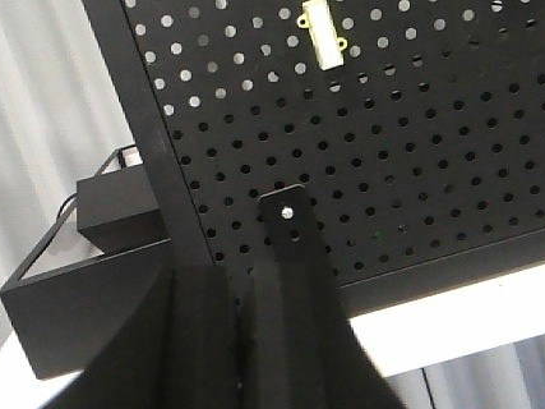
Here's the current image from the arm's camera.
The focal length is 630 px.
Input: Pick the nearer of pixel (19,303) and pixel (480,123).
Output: pixel (480,123)
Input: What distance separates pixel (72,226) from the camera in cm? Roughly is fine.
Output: 54 centimetres
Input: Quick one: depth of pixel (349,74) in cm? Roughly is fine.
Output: 36 centimetres
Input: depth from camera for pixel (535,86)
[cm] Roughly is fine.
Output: 36 centimetres
